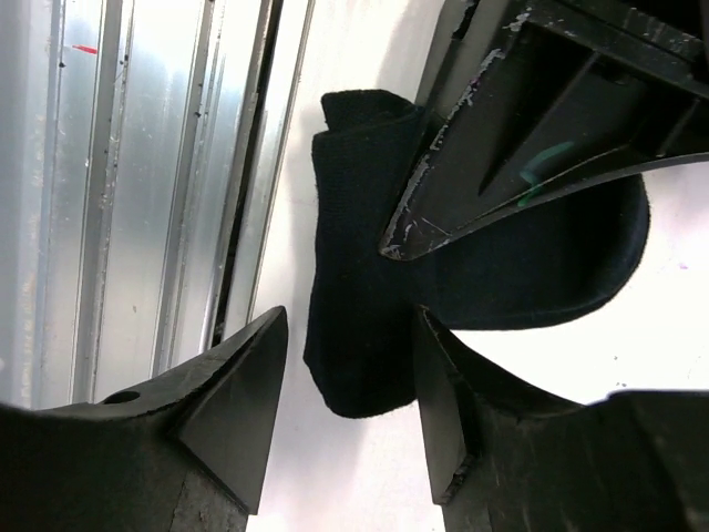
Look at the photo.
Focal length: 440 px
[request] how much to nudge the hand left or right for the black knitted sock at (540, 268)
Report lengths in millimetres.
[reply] Right: 78 mm.
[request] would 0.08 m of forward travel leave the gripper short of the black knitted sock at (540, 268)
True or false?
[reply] False.
